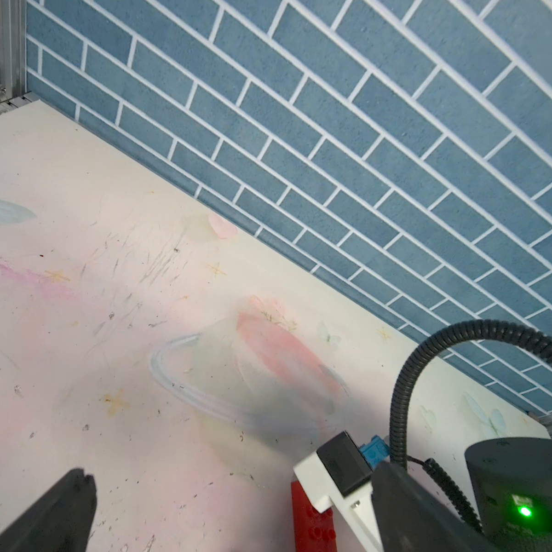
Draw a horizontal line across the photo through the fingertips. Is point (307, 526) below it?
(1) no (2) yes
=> 2
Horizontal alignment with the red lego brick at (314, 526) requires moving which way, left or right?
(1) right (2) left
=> 1
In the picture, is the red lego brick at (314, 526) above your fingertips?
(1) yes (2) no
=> 2
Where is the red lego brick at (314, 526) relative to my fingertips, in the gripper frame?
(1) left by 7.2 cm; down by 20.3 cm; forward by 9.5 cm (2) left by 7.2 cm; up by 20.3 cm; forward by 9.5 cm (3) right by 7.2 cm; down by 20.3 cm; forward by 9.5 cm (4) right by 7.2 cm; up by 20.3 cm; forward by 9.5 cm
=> 3
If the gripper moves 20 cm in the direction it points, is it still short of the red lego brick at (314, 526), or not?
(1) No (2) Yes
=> 1
